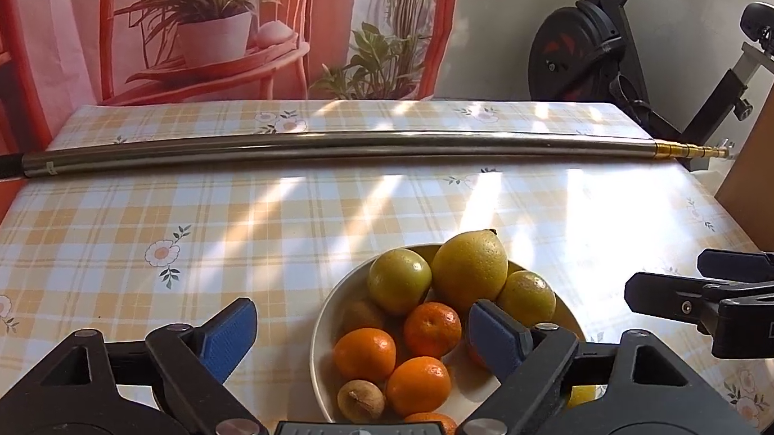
From this photo, how wide is the green fruit at (398, 281) in cm? Number only. 4.4
What depth does the camera see the exercise bike at in cm? Number only. 116.5
